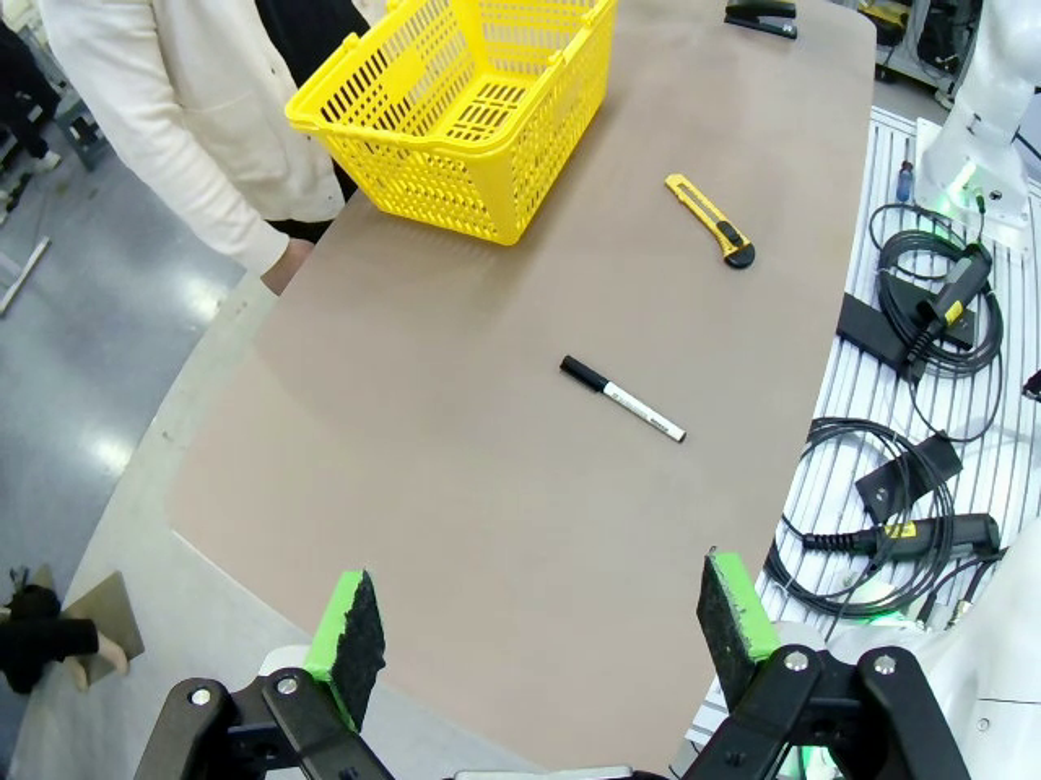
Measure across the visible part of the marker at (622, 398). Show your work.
True size ≈ 13.5 cm
Edge pixels: (563, 360), (683, 438)
Size in pixels = √((683 - 563)² + (438 - 360)²) = 143 px
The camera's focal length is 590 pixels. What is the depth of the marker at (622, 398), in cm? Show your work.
Depth = focal length × true size / size in pixels = 590 × 13.5 / 143 = 55.7 cm
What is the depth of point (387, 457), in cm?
56.2
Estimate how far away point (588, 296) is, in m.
0.597
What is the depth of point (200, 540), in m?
0.559
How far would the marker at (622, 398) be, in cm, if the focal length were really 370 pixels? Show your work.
Depth = focal length × true size / size in pixels = 370 × 13.5 / 143 = 34.9 cm
